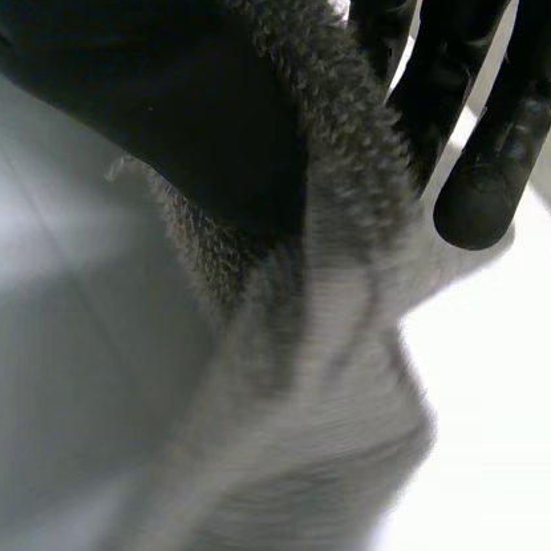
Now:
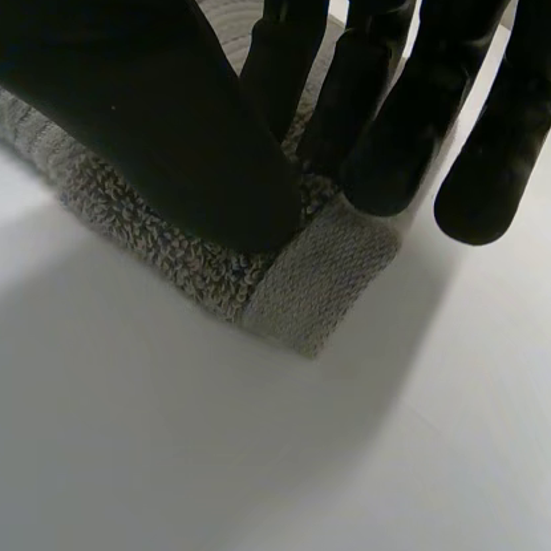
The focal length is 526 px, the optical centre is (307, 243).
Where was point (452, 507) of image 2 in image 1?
out of view
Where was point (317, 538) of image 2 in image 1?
out of view
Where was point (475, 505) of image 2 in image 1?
out of view
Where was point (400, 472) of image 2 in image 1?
out of view
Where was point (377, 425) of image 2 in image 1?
out of view
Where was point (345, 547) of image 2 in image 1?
out of view
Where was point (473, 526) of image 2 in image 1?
out of view
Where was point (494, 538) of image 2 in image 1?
out of view
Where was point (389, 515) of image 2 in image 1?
out of view
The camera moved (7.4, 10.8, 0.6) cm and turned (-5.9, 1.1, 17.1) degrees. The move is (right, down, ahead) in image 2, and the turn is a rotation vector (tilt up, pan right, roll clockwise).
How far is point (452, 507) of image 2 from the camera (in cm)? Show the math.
Match in image 1: out of view, so can't triangulate
Estimated depth ≈ 19.0 cm
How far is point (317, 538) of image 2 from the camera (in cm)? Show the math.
Match in image 1: out of view, so can't triangulate
Estimated depth ≈ 16.5 cm
